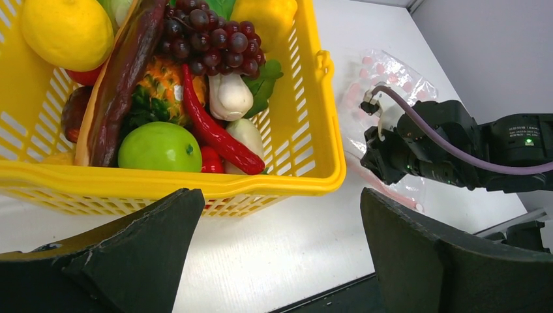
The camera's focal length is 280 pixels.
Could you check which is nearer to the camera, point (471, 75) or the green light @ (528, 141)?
the green light @ (528, 141)
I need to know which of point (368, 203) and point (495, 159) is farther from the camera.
point (495, 159)
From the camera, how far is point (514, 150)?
29.8 centimeters
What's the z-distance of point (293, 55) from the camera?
36.1 centimeters
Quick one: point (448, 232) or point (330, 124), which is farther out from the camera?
point (330, 124)
